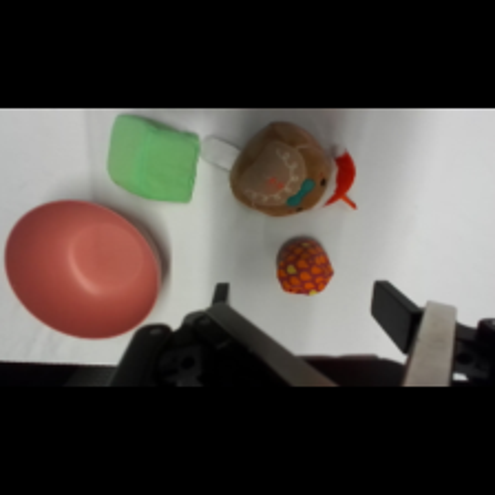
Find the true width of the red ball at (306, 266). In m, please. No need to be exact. around 0.06 meters
